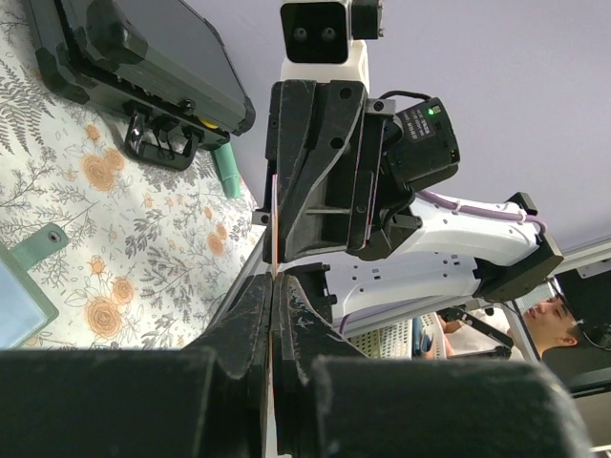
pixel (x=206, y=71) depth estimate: 57.9 cm.
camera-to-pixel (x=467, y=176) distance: 77.3 cm.
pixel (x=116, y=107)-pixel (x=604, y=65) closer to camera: Pixel (x=116, y=107).
